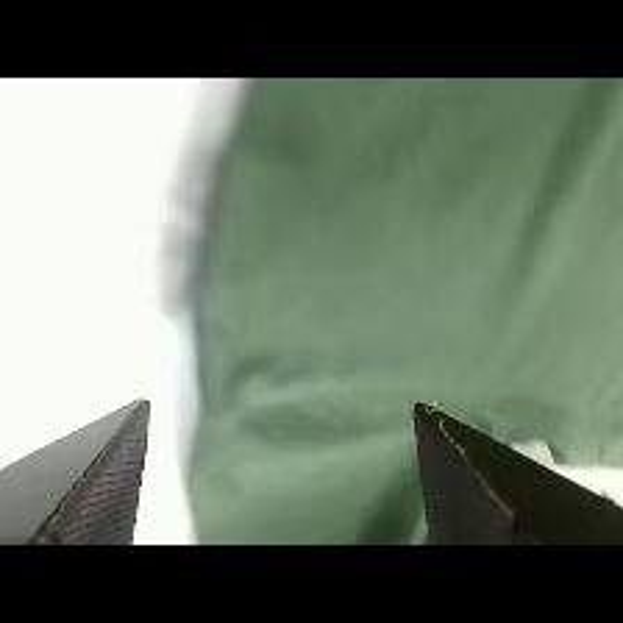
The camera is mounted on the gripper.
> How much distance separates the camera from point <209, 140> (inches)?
~6.6 inches
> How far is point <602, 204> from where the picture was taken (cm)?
~26.1 centimeters
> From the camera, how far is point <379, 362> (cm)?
~25.9 centimeters
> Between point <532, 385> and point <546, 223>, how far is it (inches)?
~4.1 inches
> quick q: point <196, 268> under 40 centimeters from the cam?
yes
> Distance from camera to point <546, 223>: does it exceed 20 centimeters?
yes
